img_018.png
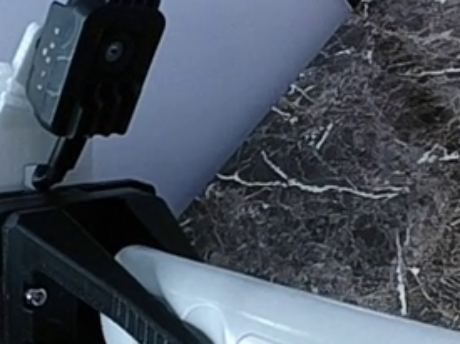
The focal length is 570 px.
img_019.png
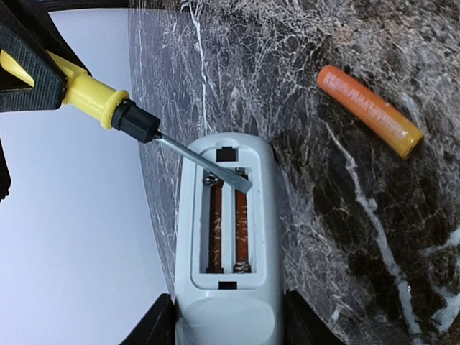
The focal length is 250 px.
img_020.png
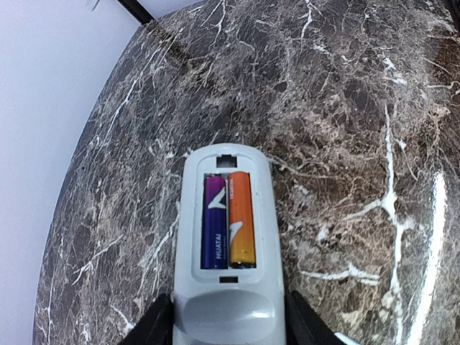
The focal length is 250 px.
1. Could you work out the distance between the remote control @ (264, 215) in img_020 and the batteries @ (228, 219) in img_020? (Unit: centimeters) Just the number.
1.5
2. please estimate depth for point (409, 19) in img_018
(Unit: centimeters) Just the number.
71.0
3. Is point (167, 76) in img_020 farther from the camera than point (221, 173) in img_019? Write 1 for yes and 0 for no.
1
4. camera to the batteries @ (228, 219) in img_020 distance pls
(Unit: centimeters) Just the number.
10.2
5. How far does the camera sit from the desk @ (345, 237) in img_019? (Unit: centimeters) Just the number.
9.1
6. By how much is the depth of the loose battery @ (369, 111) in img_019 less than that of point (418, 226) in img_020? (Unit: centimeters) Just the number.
9.2
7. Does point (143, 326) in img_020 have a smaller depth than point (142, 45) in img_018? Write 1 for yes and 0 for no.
1
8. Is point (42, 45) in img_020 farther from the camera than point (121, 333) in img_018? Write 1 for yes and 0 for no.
1
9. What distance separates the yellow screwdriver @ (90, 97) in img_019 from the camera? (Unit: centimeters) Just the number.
8.9
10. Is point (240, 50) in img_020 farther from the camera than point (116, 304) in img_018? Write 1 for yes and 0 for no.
1
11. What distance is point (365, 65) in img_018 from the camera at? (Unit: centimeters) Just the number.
70.3
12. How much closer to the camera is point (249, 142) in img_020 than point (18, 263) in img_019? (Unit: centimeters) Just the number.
10.3
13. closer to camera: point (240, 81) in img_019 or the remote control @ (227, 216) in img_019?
remote control @ (227, 216) in img_019
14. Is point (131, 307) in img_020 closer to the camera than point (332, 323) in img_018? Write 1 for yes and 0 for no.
0
